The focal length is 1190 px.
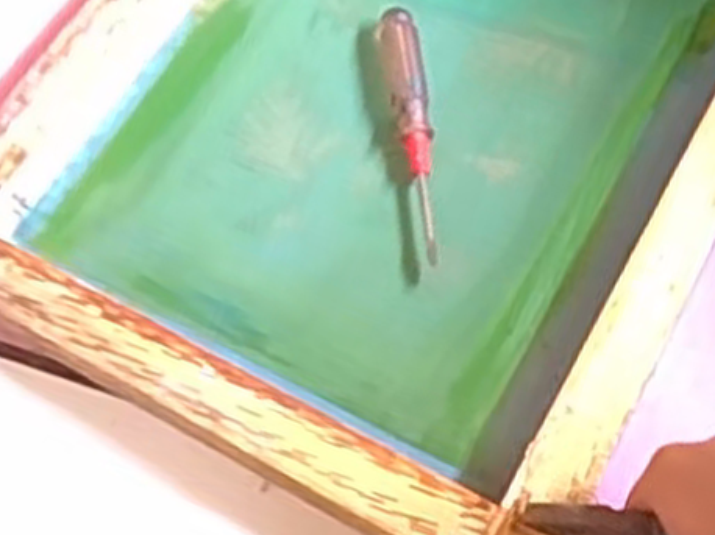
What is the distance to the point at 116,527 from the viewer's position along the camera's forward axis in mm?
600

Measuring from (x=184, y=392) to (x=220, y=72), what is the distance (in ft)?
0.691

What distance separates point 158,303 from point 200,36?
0.174 metres

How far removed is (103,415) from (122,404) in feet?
0.036

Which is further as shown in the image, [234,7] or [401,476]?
[234,7]

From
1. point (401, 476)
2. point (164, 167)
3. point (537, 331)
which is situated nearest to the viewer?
point (401, 476)

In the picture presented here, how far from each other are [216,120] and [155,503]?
218mm

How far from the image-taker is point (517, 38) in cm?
69.0

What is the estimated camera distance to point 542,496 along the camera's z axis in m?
0.540

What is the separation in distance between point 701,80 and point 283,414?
30.1 cm

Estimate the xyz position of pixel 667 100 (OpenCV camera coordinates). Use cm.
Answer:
(17.4, -9.4, 65.7)

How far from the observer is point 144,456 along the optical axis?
1.992 ft

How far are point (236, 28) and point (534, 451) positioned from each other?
317mm

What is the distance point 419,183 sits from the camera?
641 millimetres

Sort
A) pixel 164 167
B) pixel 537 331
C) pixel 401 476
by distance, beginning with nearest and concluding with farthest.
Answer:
pixel 401 476 < pixel 537 331 < pixel 164 167

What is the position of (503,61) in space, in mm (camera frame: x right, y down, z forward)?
(84, -119, 682)

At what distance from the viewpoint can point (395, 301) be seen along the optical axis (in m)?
0.622

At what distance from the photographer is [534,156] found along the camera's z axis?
25.84 inches

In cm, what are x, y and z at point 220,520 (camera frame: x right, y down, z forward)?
(-6.5, 12.2, 59.0)

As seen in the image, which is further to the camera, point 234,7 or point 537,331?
point 234,7

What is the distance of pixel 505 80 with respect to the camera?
2.221ft

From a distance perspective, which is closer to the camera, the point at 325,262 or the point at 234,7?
the point at 325,262

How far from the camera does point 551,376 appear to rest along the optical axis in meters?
0.602
